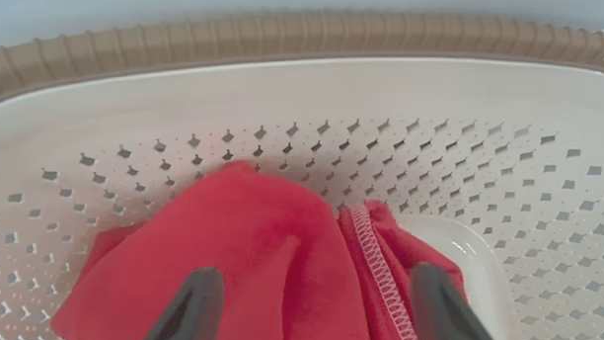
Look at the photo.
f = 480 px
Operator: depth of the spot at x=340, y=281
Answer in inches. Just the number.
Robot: 5.4
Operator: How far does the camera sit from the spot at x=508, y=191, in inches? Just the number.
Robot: 7.9
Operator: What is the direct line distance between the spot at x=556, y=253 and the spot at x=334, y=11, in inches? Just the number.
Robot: 5.1
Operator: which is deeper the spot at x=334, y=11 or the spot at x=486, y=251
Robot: spot at x=486, y=251
